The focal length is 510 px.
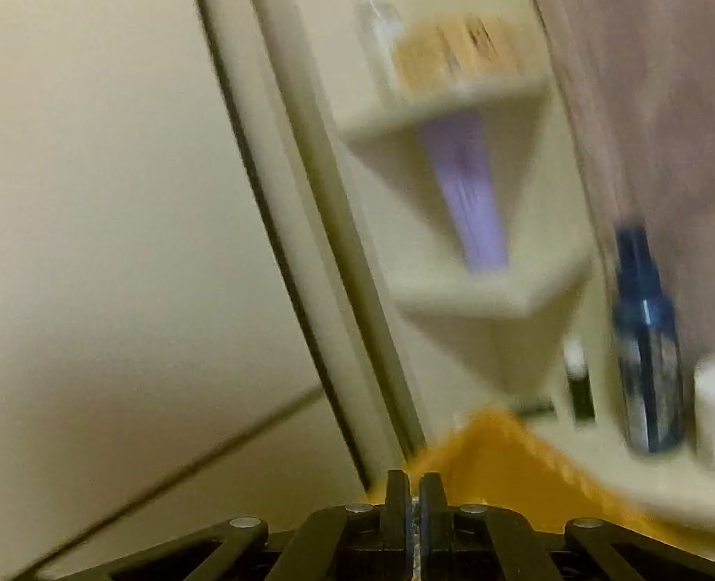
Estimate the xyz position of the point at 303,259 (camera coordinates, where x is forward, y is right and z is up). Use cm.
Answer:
(54.9, -5.7, 3.3)

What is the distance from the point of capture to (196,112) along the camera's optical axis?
52.0cm

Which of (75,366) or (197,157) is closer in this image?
(75,366)

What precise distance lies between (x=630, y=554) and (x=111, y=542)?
526 mm

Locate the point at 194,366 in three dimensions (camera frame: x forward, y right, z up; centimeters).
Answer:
(51.4, -16.8, -7.4)

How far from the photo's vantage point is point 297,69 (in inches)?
19.70

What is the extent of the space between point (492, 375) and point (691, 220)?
235 millimetres

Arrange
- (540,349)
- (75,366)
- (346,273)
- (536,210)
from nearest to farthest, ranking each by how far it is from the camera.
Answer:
(536,210) < (540,349) < (75,366) < (346,273)

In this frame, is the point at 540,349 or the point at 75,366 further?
the point at 75,366

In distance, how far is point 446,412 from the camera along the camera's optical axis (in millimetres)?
413

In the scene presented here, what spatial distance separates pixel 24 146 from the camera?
0.42 m

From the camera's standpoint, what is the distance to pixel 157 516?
0.47 metres

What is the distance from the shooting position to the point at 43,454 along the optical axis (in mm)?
421

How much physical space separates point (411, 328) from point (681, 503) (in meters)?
0.23

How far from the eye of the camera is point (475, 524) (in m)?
0.09

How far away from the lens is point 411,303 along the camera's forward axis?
14.26 inches

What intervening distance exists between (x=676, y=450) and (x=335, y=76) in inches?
13.60

